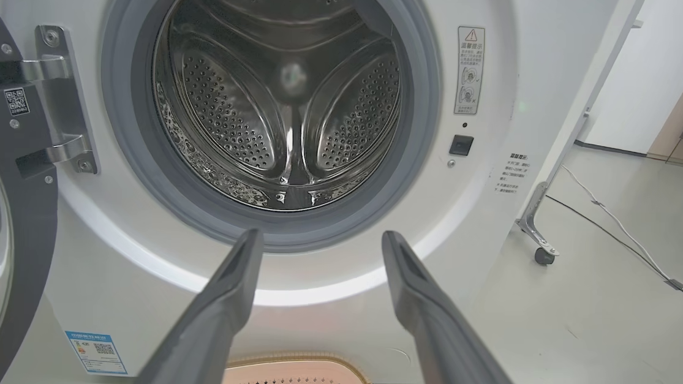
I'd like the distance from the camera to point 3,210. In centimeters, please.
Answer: Estimated at 21.5 centimeters.
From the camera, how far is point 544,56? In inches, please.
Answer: 10.7 inches from the camera.
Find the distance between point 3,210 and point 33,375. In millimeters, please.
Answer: My estimate is 432 millimeters.
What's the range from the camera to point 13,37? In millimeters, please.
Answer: Looks like 235 millimeters.
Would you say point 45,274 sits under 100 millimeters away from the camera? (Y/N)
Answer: N
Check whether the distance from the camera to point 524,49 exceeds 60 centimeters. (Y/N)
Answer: N
